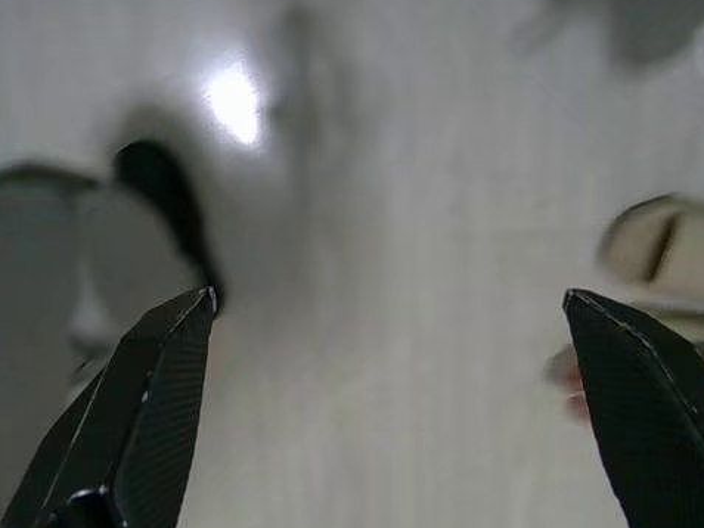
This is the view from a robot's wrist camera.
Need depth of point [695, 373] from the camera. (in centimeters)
About 8.5 centimeters.
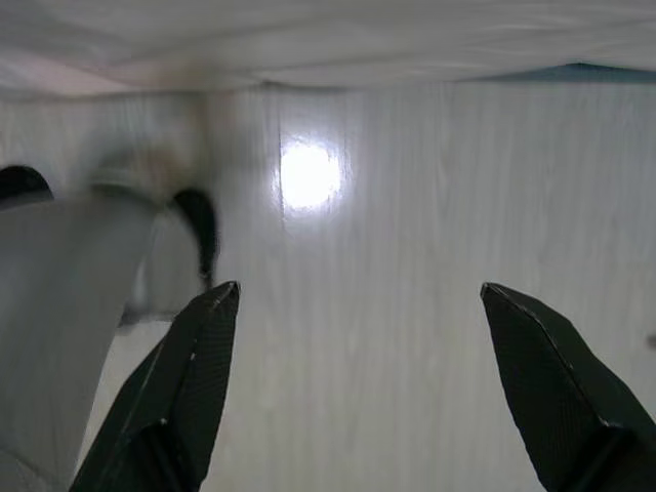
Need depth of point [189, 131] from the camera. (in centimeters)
About 55.0 centimeters.
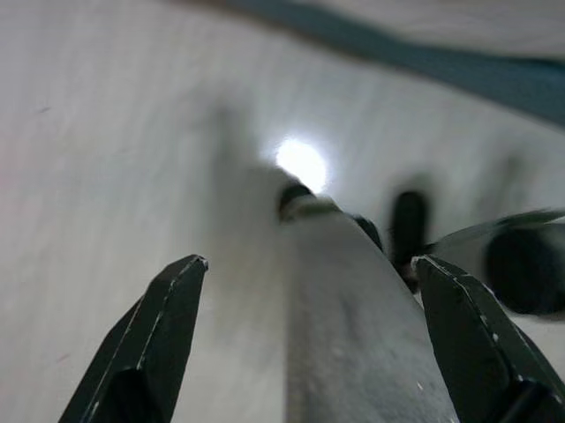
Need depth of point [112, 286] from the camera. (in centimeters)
About 64.5 centimeters.
